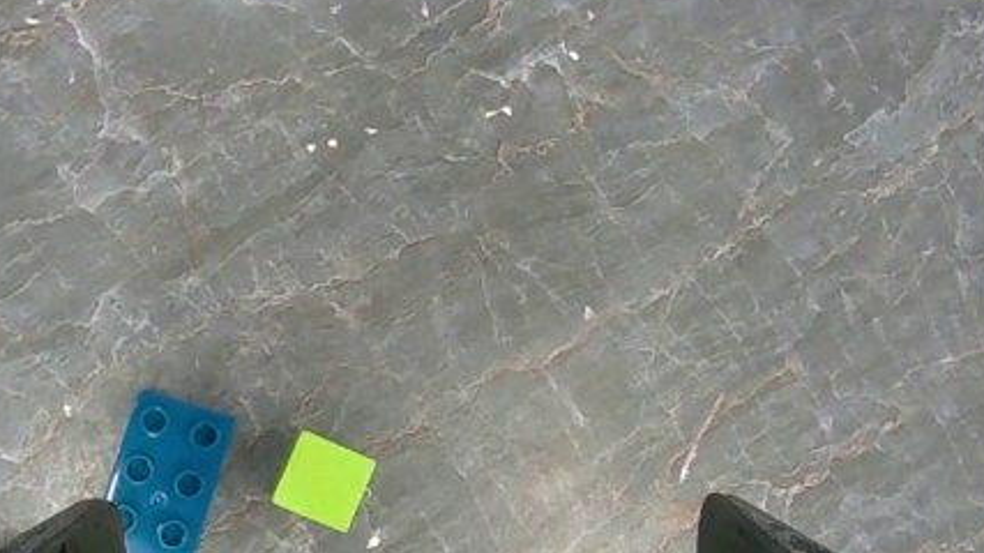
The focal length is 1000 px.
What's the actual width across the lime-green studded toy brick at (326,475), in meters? 0.024 meters
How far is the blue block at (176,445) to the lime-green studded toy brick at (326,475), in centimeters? 4.9 centimeters
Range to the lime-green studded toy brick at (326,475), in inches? 11.9 inches
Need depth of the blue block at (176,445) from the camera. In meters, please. 0.311 meters
